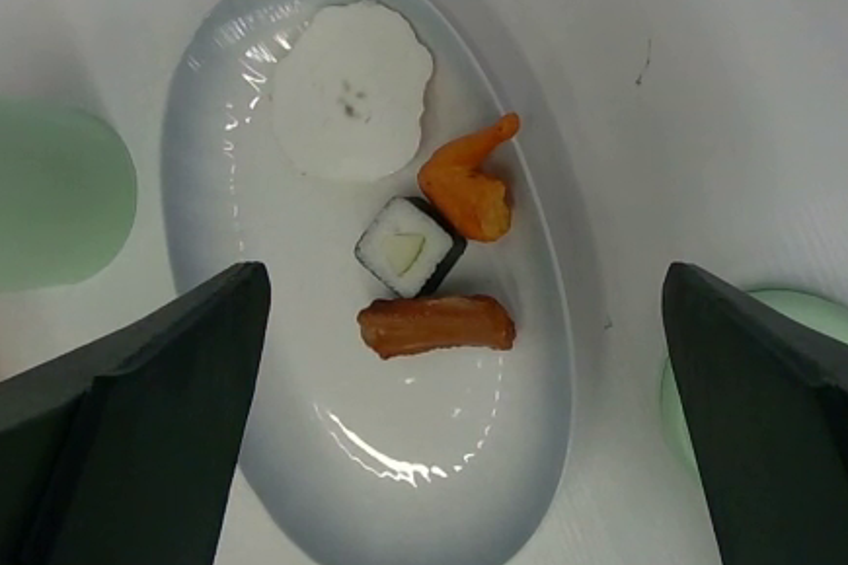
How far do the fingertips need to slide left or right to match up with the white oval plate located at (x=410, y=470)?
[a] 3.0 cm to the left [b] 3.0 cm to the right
[a] 3.0 cm to the left
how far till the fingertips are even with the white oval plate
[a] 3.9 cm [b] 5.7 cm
[b] 5.7 cm
